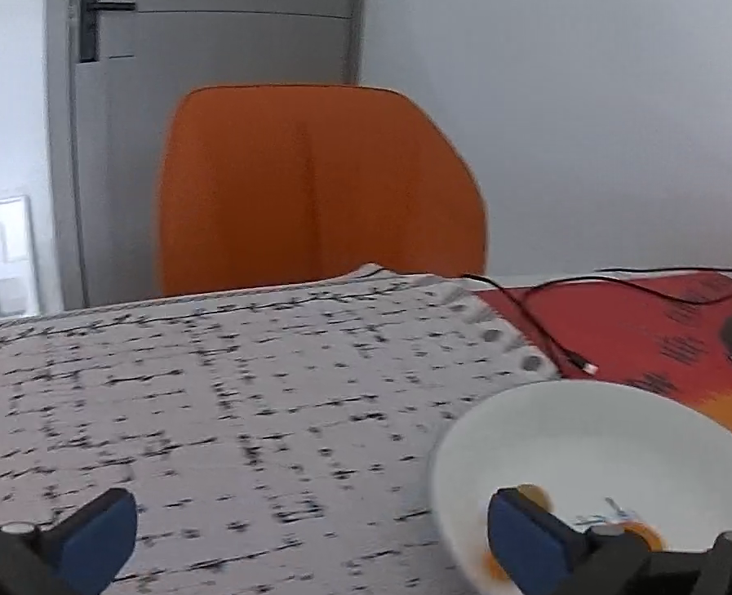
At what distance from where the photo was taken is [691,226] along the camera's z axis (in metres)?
0.84

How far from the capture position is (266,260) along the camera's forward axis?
29.39 inches

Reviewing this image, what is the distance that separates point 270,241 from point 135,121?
980 mm

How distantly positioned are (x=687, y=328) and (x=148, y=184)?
1412mm

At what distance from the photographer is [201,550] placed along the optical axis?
0.26 metres

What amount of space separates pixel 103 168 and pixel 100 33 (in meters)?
0.37

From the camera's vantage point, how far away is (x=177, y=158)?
657mm

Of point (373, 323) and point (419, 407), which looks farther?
point (373, 323)

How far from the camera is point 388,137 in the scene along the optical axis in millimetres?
844

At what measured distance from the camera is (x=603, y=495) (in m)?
0.31

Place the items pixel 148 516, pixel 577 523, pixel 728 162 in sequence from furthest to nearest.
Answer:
pixel 728 162
pixel 577 523
pixel 148 516

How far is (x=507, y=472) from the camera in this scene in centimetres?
30.7

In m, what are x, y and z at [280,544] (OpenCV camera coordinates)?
(-0.039, 0.116, 0.266)

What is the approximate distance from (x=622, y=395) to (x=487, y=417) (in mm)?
95

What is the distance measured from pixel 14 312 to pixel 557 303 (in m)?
1.48

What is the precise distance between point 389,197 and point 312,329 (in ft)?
1.42

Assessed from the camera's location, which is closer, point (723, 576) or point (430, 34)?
point (723, 576)

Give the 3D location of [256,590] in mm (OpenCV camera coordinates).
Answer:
(-46, 127, 239)

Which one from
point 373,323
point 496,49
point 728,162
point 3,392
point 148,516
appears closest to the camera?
point 148,516

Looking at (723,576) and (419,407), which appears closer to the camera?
(723,576)

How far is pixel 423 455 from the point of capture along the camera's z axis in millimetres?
341

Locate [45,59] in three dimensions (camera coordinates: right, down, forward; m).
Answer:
(-0.802, -0.630, 1.319)

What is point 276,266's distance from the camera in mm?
760
